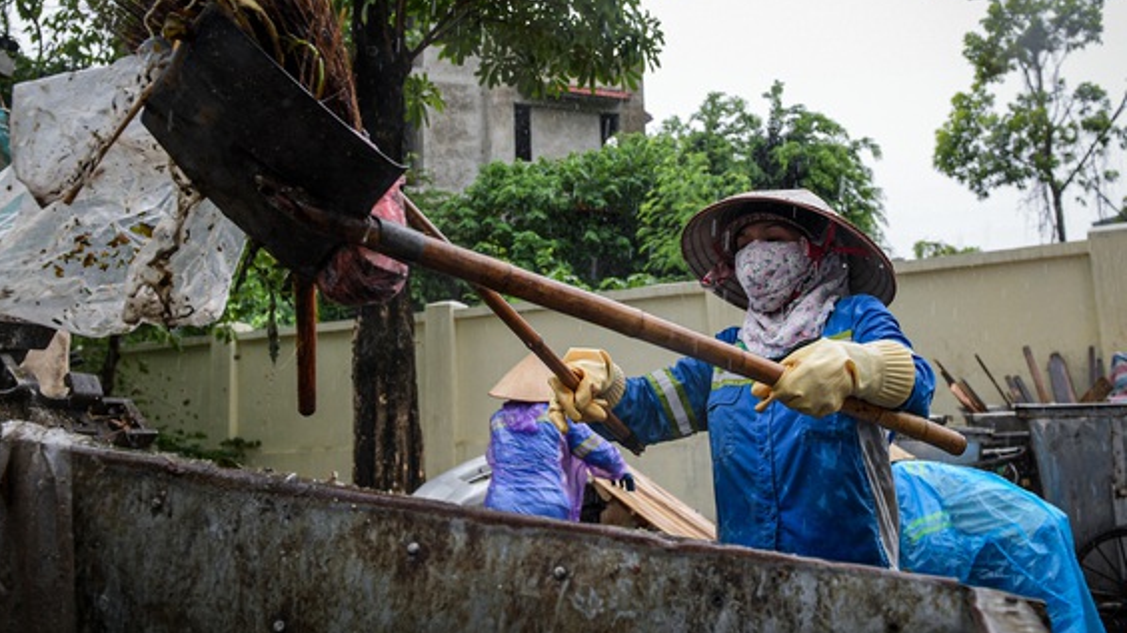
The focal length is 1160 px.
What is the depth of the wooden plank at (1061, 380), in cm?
746.3
